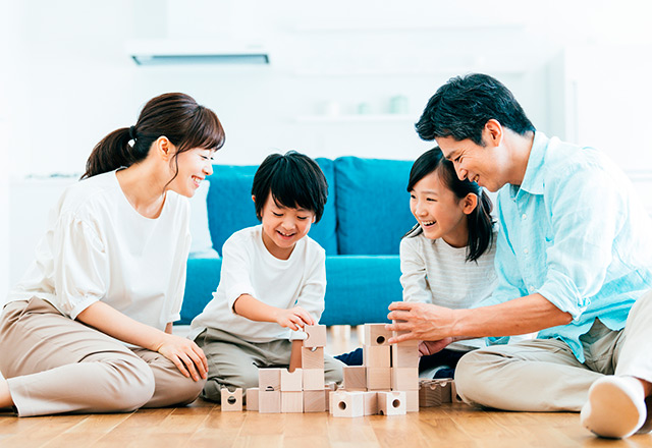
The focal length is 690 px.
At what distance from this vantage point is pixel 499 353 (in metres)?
1.70

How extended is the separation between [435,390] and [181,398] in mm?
653

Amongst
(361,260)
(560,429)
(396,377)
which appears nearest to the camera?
(560,429)

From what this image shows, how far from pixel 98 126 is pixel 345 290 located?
11.0 feet

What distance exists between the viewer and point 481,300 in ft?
6.79

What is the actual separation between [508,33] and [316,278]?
164 inches

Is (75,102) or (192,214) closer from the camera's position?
(192,214)

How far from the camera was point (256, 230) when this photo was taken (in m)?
2.17

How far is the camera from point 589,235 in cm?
152

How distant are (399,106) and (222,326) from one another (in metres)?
3.66

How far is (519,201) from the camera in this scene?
177cm

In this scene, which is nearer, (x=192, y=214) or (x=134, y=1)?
(x=192, y=214)

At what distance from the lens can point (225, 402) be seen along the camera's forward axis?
173 centimetres

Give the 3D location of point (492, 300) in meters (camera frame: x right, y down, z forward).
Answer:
(0.46, 0.21, 1.91)

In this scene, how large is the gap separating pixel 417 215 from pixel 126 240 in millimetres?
826

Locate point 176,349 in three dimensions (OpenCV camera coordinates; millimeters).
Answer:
(-385, 325, 1788)

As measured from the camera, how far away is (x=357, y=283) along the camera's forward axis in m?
2.98

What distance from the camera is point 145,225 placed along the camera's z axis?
196cm

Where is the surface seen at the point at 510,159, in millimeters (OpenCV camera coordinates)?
(460, -161, 1723)

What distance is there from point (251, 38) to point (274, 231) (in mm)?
3507

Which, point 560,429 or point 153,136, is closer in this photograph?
point 560,429

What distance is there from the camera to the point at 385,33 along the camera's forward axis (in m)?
5.59

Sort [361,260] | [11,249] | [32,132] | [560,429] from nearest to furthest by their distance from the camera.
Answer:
[560,429] < [361,260] < [11,249] < [32,132]
